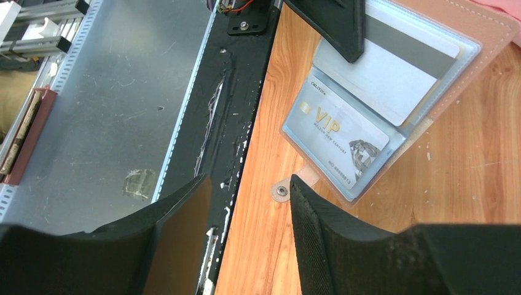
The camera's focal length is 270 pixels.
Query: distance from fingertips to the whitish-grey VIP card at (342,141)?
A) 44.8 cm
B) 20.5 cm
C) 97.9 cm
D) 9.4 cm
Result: D
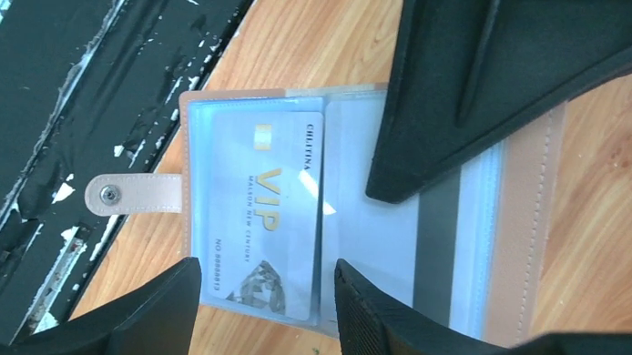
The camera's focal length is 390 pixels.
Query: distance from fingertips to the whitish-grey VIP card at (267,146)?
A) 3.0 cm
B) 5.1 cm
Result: B
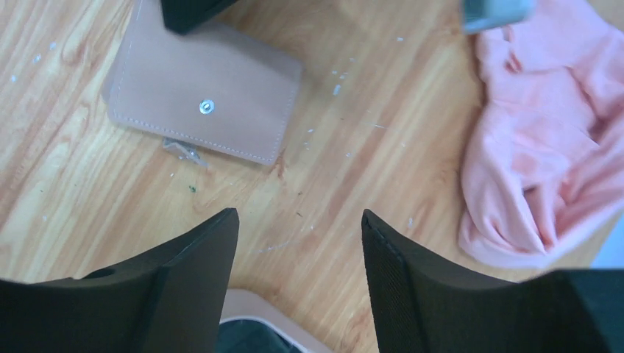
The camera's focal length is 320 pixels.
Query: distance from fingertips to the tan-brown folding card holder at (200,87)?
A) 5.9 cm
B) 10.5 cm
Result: B
